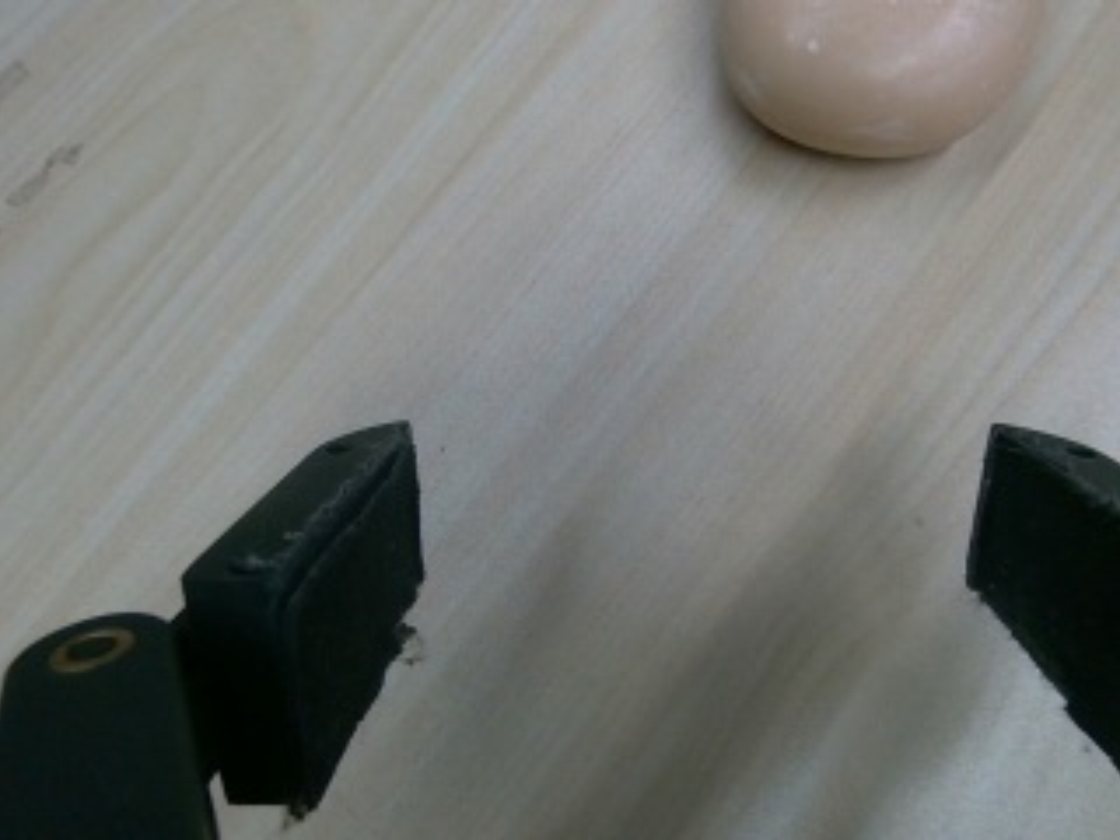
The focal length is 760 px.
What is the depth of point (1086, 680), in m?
0.077
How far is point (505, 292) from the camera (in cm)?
14.3
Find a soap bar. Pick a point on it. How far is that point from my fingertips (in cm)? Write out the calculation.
Where the fingertips would meet: at (699, 463), depth ~ 11.2 cm
Soap bar: at (876, 68), depth ~ 12.1 cm
Ahead = object depth - fingertip depth = 12.1 - 11.2 = 0.9 cm
Right of the fingertips ~ 3.0 cm
Down from the fingertips ~ -6.3 cm
Total distance = sqrt(ahead**2 + right**2 + down**2) = sqrt(0.9**2 + 3.0**2 + (-6.3)**2) = 7.0 cm
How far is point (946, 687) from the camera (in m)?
0.120
